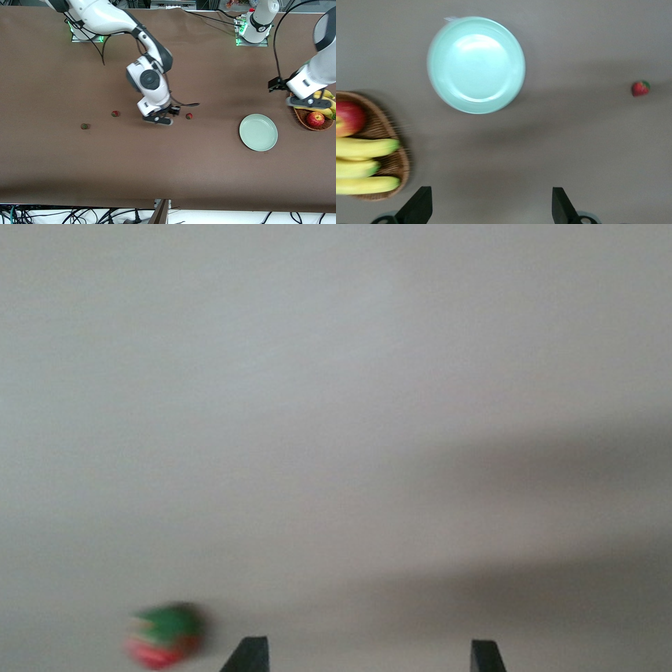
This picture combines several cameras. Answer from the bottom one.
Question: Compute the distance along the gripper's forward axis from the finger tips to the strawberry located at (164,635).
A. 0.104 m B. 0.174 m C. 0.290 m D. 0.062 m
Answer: A

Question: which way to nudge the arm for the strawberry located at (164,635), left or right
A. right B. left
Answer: B

